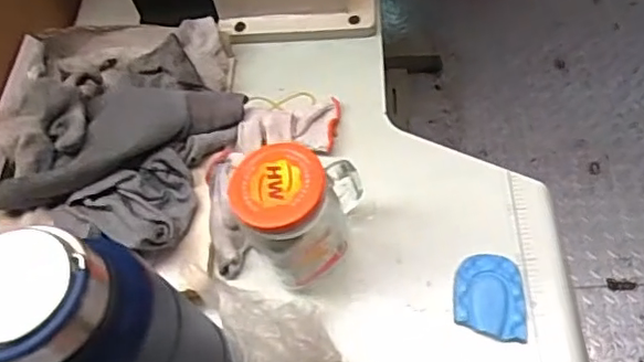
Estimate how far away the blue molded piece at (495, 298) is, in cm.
54.4
